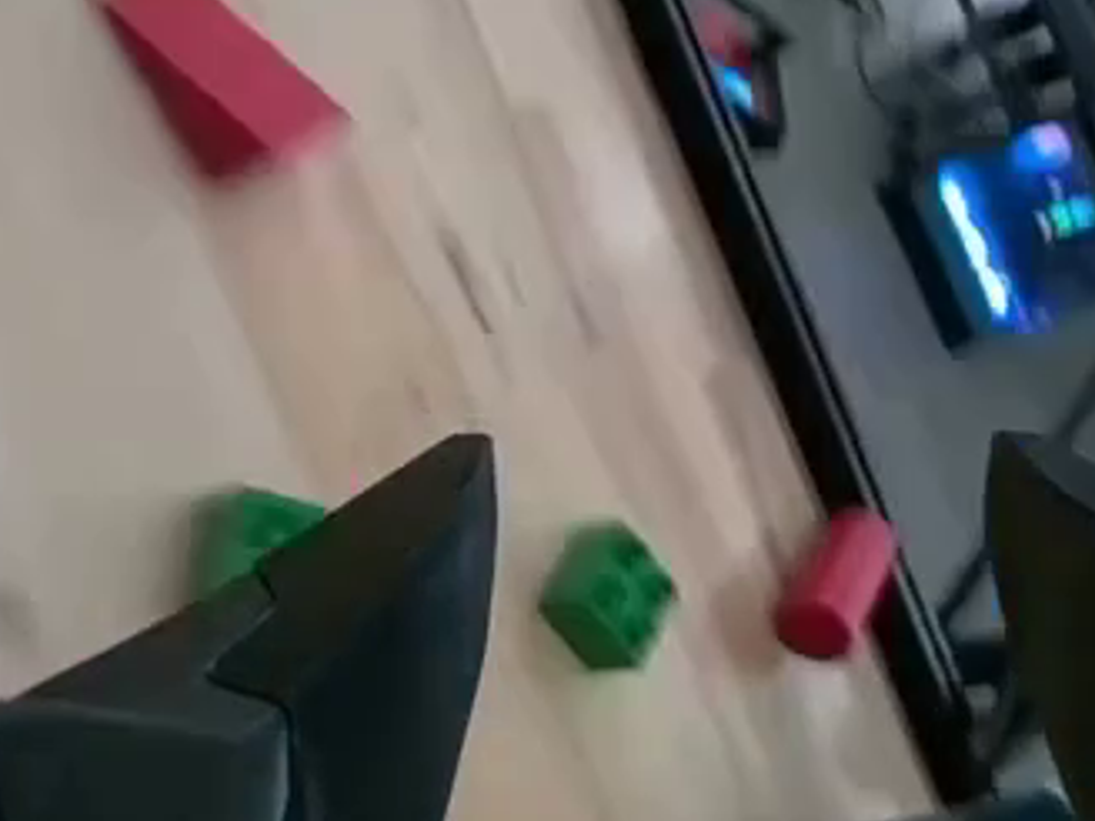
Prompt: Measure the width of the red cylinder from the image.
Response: 2.9 centimeters

